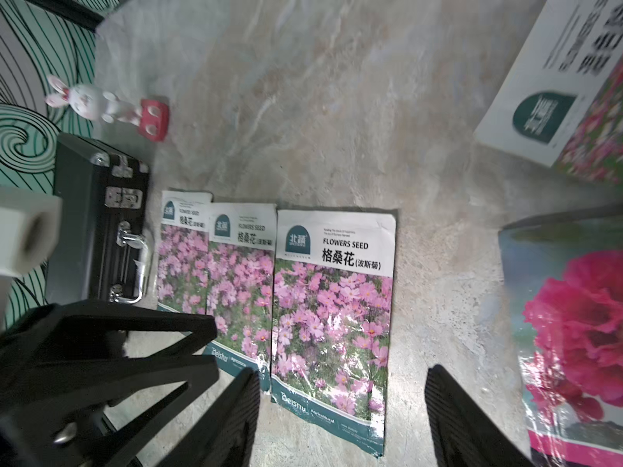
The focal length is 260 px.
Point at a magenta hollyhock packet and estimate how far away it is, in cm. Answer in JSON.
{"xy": [335, 248], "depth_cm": 21.3}
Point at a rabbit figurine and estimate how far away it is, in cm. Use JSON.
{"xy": [94, 104], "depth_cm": 33.3}
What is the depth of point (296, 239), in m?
0.235
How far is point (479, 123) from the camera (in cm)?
16.1
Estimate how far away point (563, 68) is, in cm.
14.0
